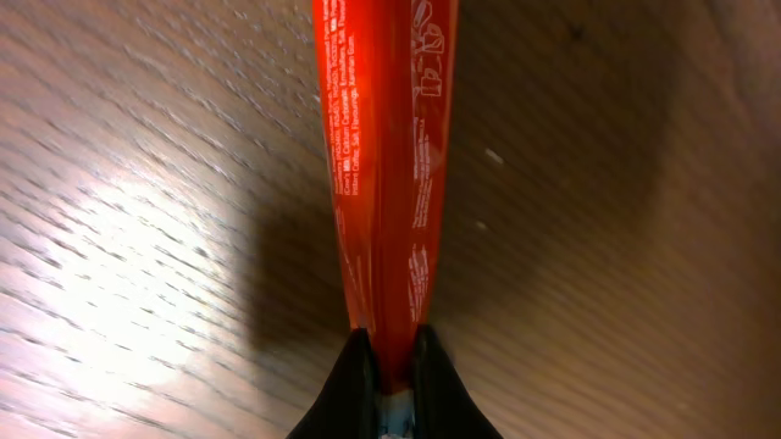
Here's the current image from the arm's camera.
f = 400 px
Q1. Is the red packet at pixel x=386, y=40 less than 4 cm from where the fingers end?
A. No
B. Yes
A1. A

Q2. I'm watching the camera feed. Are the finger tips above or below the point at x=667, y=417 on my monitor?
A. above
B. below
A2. A

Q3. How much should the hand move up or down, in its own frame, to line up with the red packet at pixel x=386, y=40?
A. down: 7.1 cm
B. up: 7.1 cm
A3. B

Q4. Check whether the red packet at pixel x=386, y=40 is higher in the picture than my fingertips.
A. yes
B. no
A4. A

